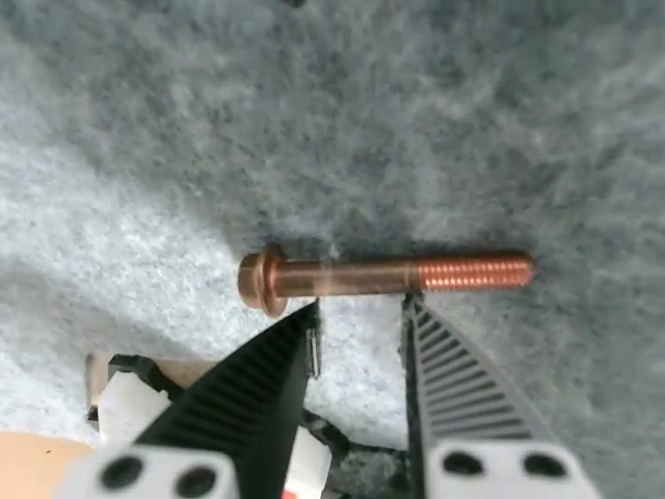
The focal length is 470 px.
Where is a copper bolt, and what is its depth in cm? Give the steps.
Pixel: (384, 274)
Edges: (238, 281), (529, 281)
Apparent size = 529 − 238 = 291 px
Actual size ≈ 7.4 cm
Distance from the camera = focal length × actual size ÷ apparent size = 470 × 7.4 ÷ 291 = 12.0 cm
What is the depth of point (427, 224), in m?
0.118
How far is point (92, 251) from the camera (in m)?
0.163
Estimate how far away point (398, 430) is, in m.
0.177
